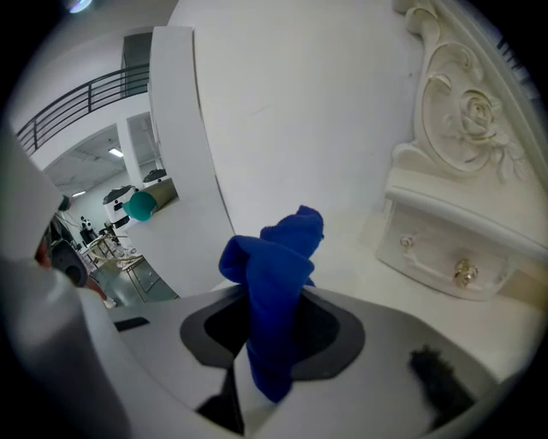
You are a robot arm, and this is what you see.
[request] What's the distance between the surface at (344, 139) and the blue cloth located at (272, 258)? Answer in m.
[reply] 0.259 m
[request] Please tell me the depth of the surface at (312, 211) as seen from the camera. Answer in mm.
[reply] 105 mm
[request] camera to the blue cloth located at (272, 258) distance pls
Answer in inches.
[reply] 3.3 in
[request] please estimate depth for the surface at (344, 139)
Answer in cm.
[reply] 20.8 cm
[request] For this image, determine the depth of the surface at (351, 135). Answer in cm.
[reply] 19.5 cm
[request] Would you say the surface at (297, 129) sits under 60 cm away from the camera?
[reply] yep
